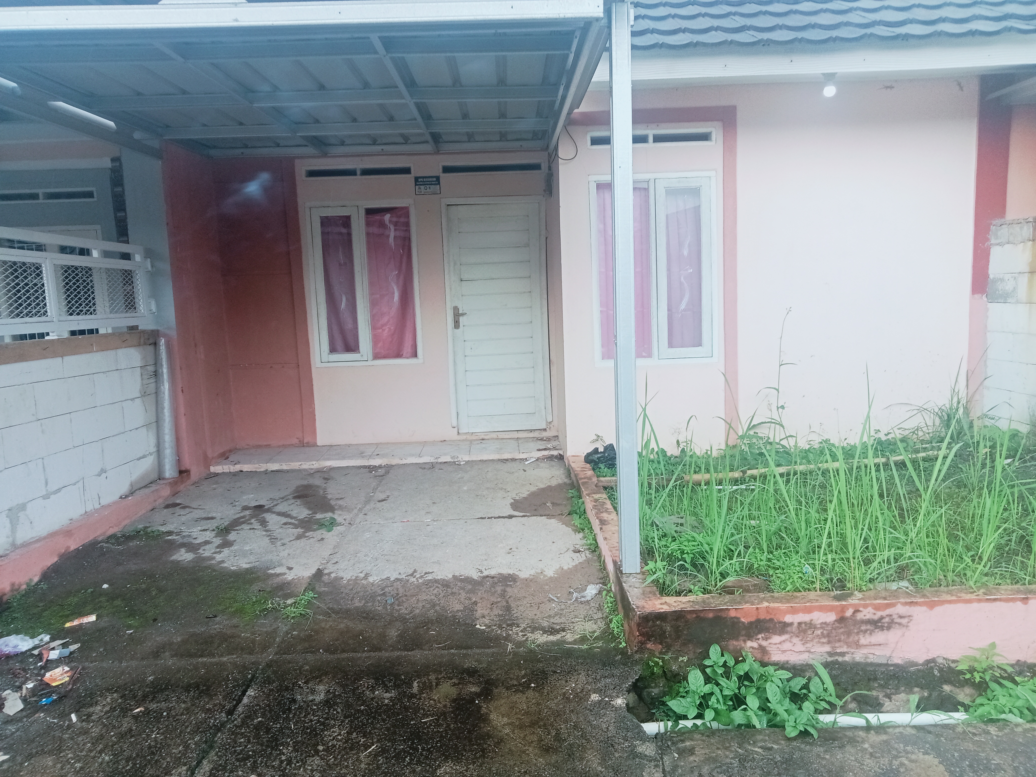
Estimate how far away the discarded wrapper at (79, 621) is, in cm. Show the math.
Opposite edges: (65, 624), (97, 616)
Real span: about 14.0 cm
Span in pixels = sqrt((97 - 65)^2 + (624 - 616)^2) = 33 px
Focal length: about 840 px
Distance from the camera = focal length * real span / span in pixels = 840 * 14.0 / 33 = 356.4 cm
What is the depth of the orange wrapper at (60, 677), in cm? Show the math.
Opposite edges: (46, 682), (71, 670)
Real span: about 10.2 cm
Span in pixels = sqrt((71 - 46)^2 + (682 - 670)^2) = 28 px
Distance from the camera = focal length * real span / span in pixels = 840 * 10.2 / 28 = 306.0 cm
